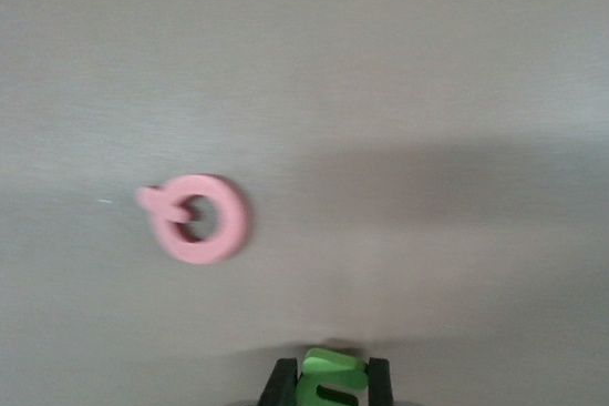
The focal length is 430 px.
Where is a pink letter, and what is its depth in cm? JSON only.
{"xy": [166, 202], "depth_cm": 15.5}
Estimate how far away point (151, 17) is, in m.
0.152
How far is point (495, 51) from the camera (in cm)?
15.1
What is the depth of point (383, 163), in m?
0.158
